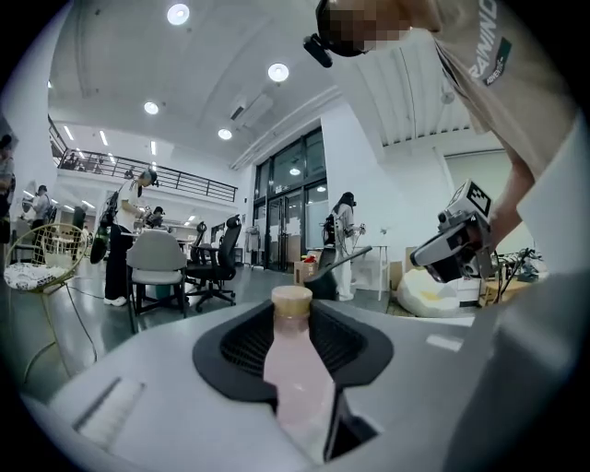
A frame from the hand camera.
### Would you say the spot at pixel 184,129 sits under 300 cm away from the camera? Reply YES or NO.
NO

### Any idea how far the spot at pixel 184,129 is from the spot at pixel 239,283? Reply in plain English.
The estimated distance from the spot at pixel 239,283 to the spot at pixel 184,129 is 6145 mm.

